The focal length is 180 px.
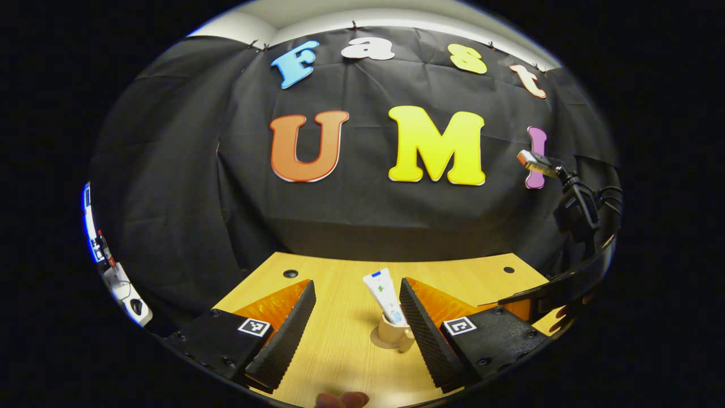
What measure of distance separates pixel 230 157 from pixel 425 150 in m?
0.711

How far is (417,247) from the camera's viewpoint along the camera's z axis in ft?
1.870

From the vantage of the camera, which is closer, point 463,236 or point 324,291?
point 324,291

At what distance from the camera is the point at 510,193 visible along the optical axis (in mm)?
508

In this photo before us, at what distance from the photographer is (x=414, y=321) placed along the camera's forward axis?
9.5cm

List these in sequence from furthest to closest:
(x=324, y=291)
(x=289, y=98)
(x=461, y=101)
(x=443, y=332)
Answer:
(x=289, y=98)
(x=461, y=101)
(x=324, y=291)
(x=443, y=332)

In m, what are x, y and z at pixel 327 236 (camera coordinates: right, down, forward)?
(-0.117, 0.116, 0.585)

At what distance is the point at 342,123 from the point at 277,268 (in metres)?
0.599

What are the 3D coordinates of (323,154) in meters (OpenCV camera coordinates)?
(-0.133, -0.202, 0.590)

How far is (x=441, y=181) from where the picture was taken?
21.84 inches

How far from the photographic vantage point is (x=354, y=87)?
0.538m

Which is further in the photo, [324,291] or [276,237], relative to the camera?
[276,237]

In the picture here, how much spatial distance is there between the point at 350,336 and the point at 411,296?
0.289 m

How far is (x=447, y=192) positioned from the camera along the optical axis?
0.554 metres

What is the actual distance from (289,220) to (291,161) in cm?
23.8

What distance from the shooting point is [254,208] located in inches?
23.27

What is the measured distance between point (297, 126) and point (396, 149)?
0.377 meters

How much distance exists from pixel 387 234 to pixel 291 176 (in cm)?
40.1

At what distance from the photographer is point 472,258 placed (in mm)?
574

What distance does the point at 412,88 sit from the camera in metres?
0.502

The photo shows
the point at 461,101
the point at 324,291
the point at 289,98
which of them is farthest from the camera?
the point at 289,98

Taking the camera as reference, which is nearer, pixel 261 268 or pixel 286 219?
pixel 261 268

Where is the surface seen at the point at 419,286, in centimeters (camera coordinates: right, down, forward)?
(4.6, 7.3, 12.5)
